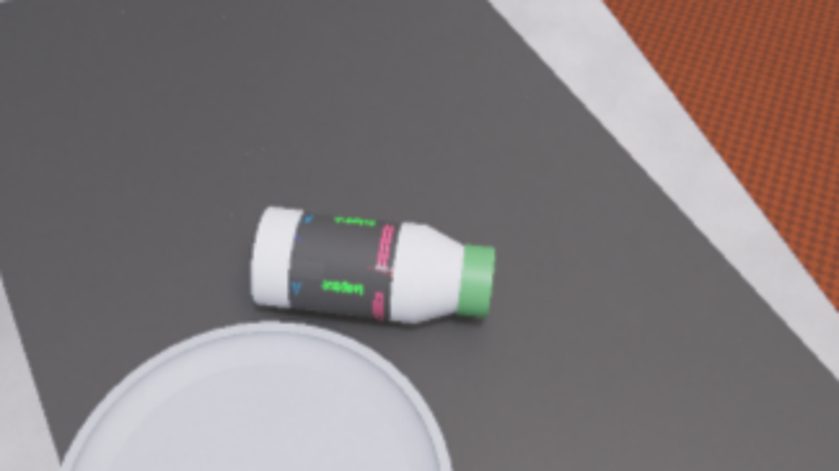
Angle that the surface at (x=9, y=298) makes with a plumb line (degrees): 89
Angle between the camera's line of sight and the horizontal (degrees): 54
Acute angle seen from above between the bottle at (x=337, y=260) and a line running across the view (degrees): 8
